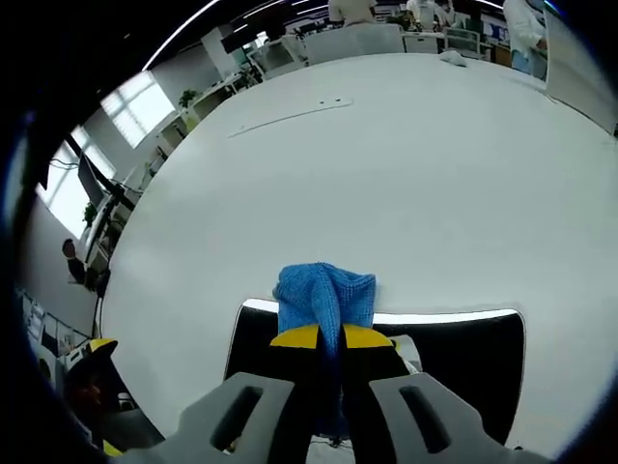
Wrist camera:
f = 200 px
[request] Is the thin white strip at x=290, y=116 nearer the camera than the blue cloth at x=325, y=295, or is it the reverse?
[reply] I'd say the blue cloth.
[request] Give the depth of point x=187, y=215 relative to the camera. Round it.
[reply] Maybe 28 cm.
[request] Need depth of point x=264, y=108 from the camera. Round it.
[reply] Somewhere near 44 cm.
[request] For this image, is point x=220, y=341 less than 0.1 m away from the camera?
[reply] no
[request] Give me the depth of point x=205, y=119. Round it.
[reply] Point x=205, y=119 sits about 70 cm away.
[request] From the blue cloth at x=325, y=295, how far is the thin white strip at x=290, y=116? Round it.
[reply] About 37 cm, straight-line.
